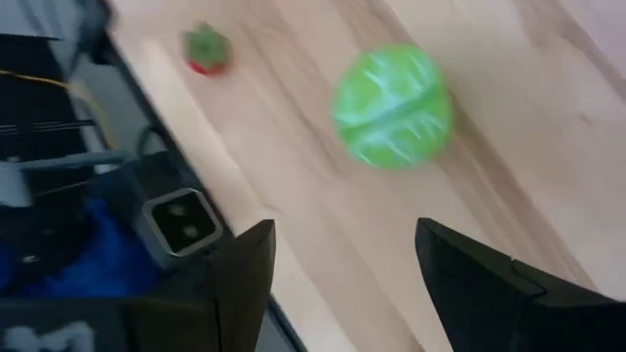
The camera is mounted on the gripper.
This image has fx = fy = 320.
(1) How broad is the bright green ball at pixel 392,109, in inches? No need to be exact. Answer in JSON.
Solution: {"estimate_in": 2}
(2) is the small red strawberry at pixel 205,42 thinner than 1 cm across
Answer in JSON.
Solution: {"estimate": false}
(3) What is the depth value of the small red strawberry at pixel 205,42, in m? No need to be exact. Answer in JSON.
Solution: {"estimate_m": 0.20}
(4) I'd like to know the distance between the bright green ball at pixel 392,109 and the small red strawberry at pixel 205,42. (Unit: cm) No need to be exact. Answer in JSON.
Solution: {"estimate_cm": 14}
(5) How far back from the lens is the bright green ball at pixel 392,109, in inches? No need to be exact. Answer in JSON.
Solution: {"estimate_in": 5}
